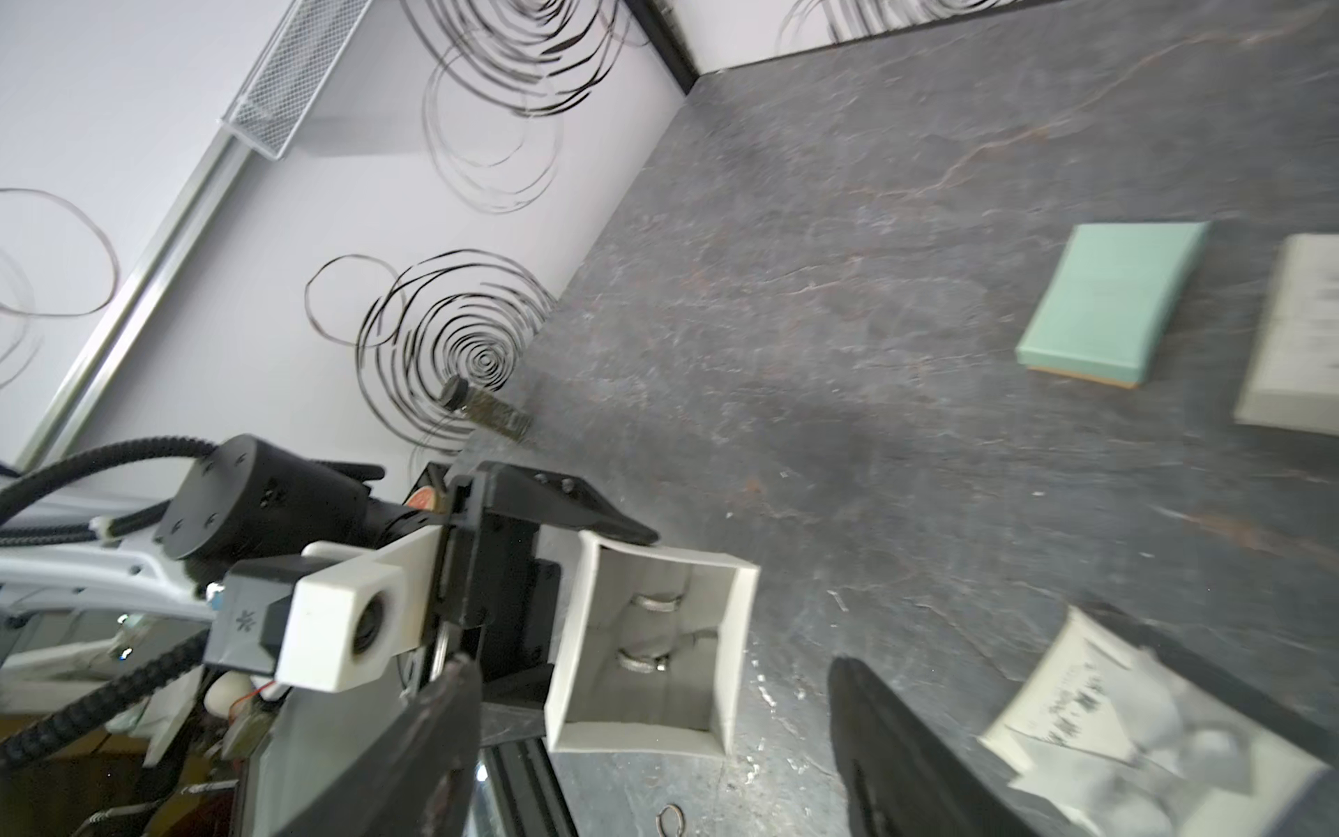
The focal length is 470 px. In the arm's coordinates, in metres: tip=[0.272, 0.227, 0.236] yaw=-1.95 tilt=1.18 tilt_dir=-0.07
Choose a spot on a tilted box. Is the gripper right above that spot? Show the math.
Tilted box: pixel (731, 653)
Spot straight below the gripper: (919, 738)
Gap right in the picture ≈ -0.036 m
Gap up in the picture ≈ 0.023 m
Picture right, in the arm's axes = (cos(yaw), sin(yaw)) = (cos(-1.95), sin(-1.95)) = (-0.370, -0.929)
Picture up, in the arm's axes = (-sin(yaw), cos(yaw)) = (0.929, -0.370)
Move = gap right * picture right + gap up * picture up = -0.036 * (-0.370, -0.929) + 0.023 * (0.929, -0.370) = (0.035, 0.025) m
Target = tip + move = (0.272, 0.227) + (0.035, 0.025) = (0.307, 0.252) m
Length of the move = sqrt(0.035^2 + 0.025^2) = 0.043 m
Lined up (within 0.02 m)? 0.043 >= 0.02, so no
